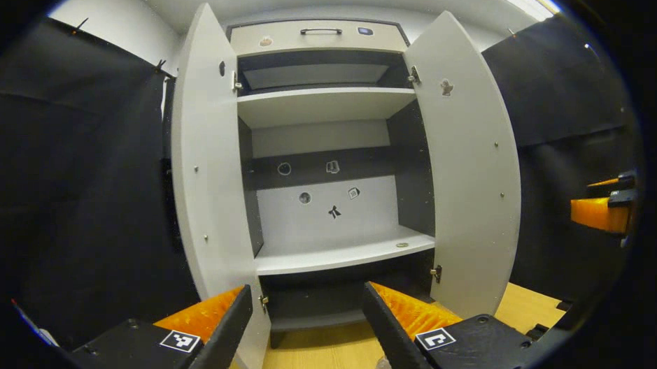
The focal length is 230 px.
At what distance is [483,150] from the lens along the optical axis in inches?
13.20

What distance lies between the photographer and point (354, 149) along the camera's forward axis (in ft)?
2.45

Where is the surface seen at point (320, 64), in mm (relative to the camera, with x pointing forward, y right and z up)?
(567, -16, 392)

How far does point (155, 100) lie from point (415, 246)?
129.2cm

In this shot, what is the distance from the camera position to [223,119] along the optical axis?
35.2 centimetres

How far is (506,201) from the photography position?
29.0cm

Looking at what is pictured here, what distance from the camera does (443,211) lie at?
48.6 cm

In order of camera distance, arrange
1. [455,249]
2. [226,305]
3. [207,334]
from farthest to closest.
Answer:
[455,249] → [226,305] → [207,334]

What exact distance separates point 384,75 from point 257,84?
42.3cm

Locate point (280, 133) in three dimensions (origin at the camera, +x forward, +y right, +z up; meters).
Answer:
(0.703, -0.152, 0.186)

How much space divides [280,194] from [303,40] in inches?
20.88

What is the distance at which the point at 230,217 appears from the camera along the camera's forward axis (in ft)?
1.13

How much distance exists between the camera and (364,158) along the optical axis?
0.76 m

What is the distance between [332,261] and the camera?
49.1 cm

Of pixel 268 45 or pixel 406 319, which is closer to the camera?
pixel 406 319

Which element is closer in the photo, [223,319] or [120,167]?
[223,319]

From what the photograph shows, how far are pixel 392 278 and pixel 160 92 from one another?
56.13 inches

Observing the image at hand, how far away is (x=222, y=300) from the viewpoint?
114 millimetres

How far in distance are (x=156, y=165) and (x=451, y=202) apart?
3.786 feet

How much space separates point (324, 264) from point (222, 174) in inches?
11.97

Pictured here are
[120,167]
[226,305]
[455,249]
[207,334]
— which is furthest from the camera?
[120,167]

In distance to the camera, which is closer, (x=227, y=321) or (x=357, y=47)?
(x=227, y=321)

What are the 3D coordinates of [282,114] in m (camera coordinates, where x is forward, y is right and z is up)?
(0.590, -0.125, 0.221)
